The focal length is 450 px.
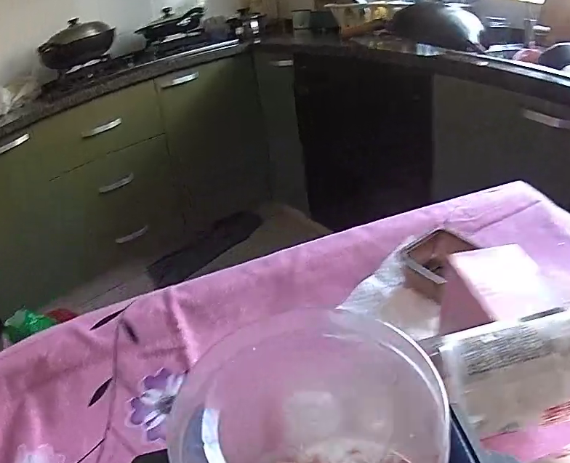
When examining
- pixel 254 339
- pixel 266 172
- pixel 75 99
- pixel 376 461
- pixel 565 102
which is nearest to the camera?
pixel 376 461

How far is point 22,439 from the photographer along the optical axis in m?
0.28

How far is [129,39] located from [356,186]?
1.27 m

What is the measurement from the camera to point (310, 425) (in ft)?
0.28

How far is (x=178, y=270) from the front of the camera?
171.7cm

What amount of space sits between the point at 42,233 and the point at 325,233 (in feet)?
3.52

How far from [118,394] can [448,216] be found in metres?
0.34

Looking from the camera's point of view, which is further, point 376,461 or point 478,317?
point 478,317

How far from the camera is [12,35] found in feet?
5.05

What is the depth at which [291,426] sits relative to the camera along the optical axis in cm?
8.7

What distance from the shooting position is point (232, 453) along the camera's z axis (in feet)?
0.28

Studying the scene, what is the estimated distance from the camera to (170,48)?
168.5 cm

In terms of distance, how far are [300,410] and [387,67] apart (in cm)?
115.4

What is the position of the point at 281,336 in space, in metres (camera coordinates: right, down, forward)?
(-0.001, 0.024, 0.103)

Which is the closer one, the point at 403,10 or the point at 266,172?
the point at 403,10

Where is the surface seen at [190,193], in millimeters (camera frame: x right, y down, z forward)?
(-374, -156, 1760)

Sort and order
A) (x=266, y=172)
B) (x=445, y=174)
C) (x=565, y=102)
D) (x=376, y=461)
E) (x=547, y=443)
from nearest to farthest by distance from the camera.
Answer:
(x=376, y=461) < (x=547, y=443) < (x=565, y=102) < (x=445, y=174) < (x=266, y=172)

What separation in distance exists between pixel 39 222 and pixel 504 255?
1569mm

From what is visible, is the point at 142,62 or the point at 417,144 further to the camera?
the point at 142,62

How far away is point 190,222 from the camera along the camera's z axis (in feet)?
5.92

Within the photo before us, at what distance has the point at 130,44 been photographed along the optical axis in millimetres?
1841

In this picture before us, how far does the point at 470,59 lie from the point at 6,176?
1440 mm

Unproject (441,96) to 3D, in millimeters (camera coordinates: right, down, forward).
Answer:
(363, -334, 994)
